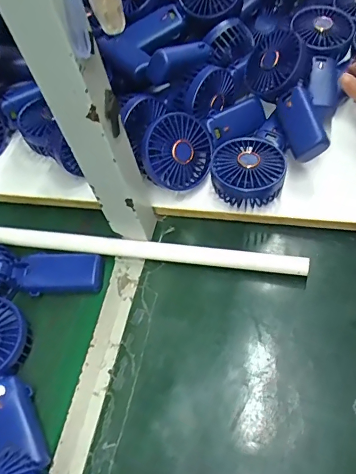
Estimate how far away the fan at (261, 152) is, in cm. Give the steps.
Edge pixels: (216, 193), (316, 116)
True span ≈ 15.1 cm
Span in pixels = √((316 − 216)² + (193 − 116)²) = 126 px
Focal length ≈ 420 px
Distance from the camera = focal length × true span ÷ span in pixels = 420 × 15.1 ÷ 126 = 50.3 cm
